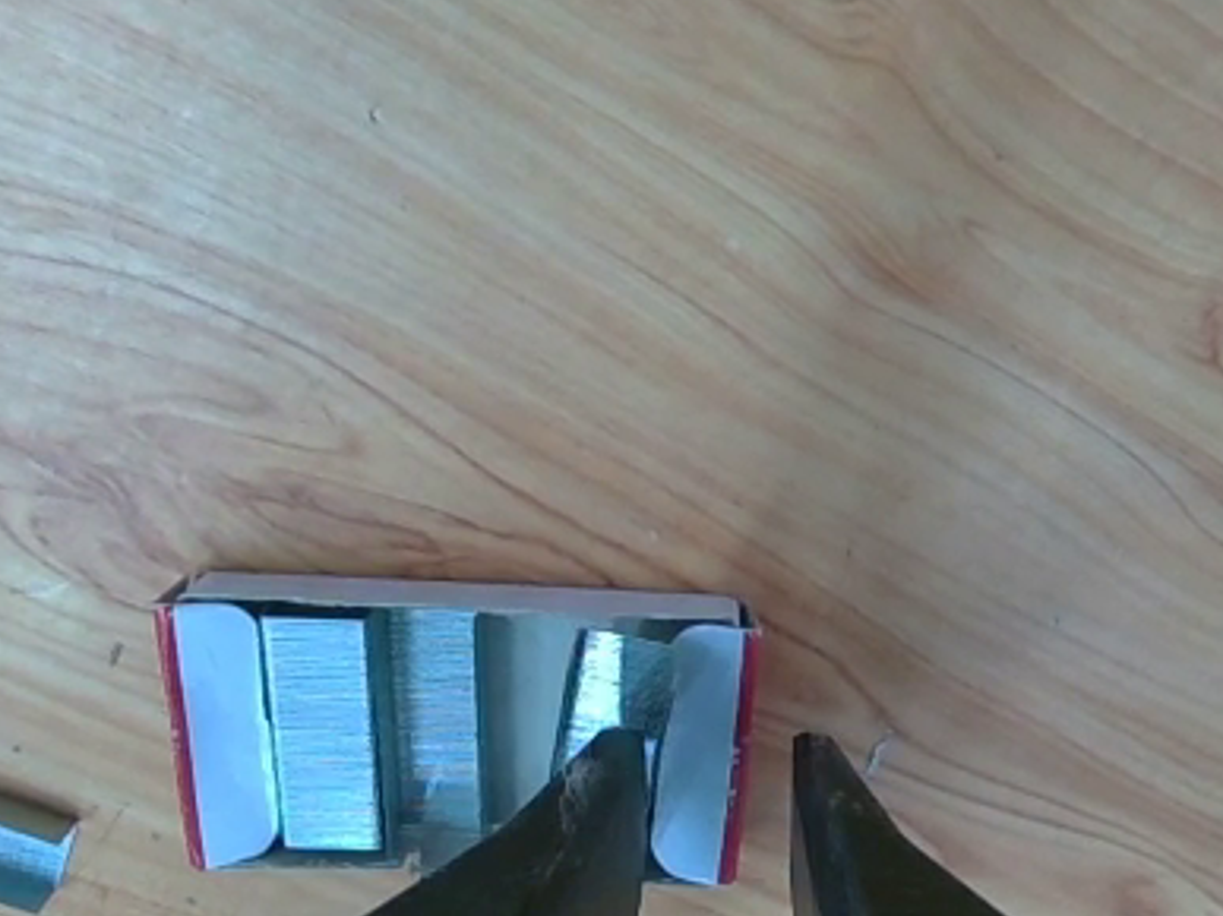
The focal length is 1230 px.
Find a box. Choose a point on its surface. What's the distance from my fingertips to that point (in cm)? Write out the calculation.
Where the fingertips would meet: pixel (714, 760), depth ≈ 14.9 cm
Box: pixel (358, 718), depth ≈ 14.5 cm
Forward = object depth − fingertip depth = 14.5 − 14.9 = -0.4 cm
Right of the fingertips ≈ -4.2 cm
Down from the fingertips ≈ -0.5 cm
Straight-line distance = √(forward² + right² + down²) = √((-0.4)² + (-4.2)² + (-0.5)²) = 4.2 cm
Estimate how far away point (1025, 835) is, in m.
0.17
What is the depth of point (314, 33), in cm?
12.7
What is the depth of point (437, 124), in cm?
13.1
